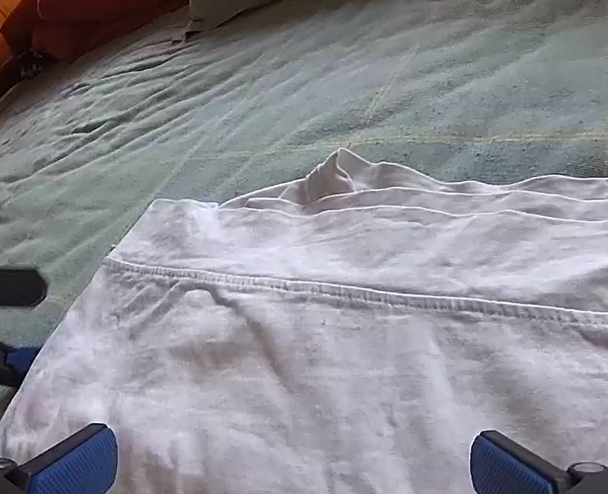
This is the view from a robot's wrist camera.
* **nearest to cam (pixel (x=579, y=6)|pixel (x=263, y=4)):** Pixel (x=579, y=6).
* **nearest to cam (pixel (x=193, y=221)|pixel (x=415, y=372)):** Pixel (x=415, y=372).
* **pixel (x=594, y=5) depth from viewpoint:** 13.8 inches.
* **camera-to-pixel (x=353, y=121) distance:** 14.2 inches.
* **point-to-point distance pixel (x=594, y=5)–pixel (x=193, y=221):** 13.2 inches.
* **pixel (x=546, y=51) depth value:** 12.9 inches.
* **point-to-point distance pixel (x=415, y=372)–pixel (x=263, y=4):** 23.9 inches.
